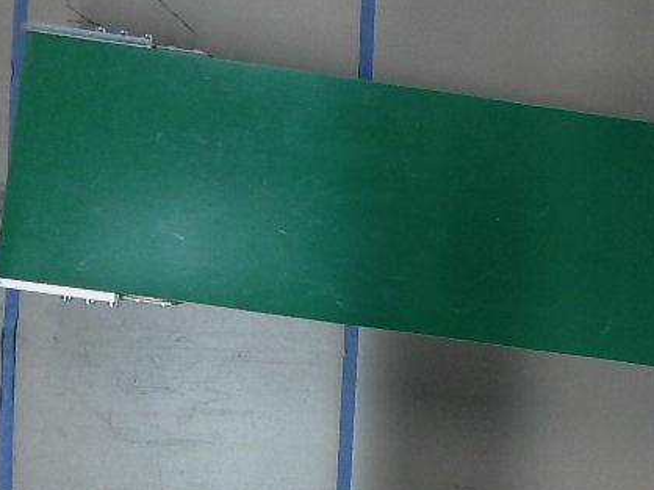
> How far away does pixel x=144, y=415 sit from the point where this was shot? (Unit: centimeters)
52.2 centimeters
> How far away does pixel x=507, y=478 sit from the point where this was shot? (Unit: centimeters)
51.1 centimeters
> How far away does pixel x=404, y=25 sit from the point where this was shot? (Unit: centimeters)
51.0 centimeters
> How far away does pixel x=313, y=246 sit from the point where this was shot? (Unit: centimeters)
44.5 centimeters
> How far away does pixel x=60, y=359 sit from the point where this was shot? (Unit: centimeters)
52.4 centimeters
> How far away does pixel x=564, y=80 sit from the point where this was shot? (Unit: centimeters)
50.6 centimeters
